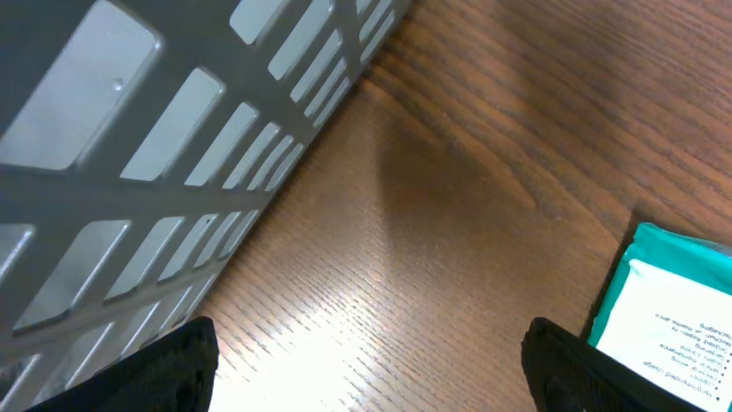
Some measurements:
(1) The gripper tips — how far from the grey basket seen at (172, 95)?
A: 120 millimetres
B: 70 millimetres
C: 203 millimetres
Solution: B
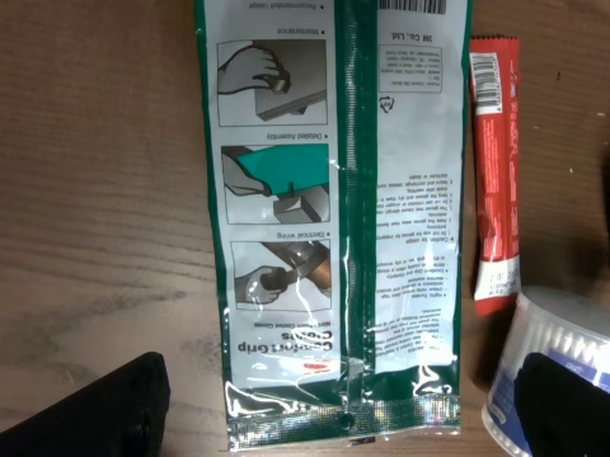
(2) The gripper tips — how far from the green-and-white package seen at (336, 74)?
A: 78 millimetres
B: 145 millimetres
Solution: B
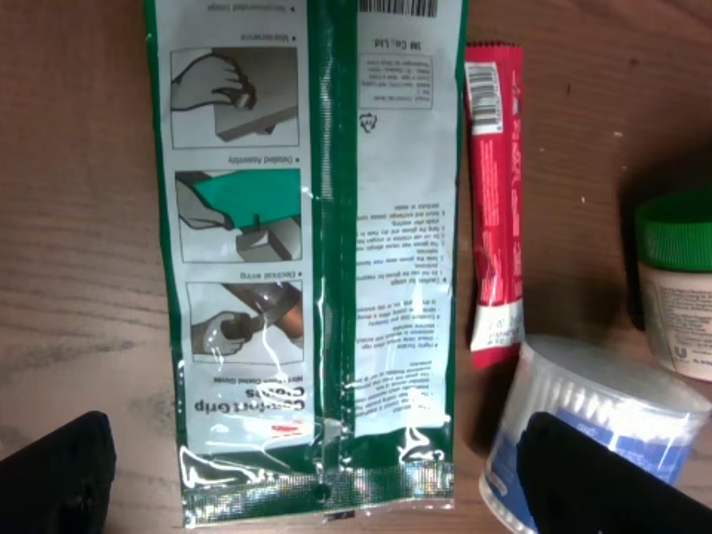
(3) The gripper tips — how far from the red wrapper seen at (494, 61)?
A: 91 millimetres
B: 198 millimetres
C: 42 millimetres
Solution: B
